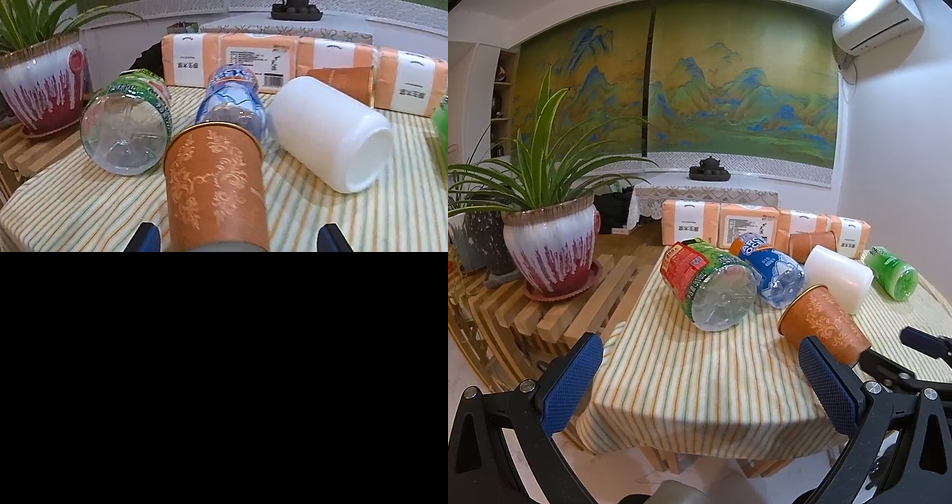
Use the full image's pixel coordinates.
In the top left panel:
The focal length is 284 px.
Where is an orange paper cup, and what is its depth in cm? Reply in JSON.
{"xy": [216, 198], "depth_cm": 14.5}
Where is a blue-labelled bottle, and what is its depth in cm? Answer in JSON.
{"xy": [231, 97], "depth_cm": 24.0}
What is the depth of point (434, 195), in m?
0.212
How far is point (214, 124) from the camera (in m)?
0.184
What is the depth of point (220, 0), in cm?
165.5
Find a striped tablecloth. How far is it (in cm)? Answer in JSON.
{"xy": [397, 248], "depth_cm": 17.2}
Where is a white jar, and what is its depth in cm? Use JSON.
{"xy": [333, 138], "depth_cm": 19.7}
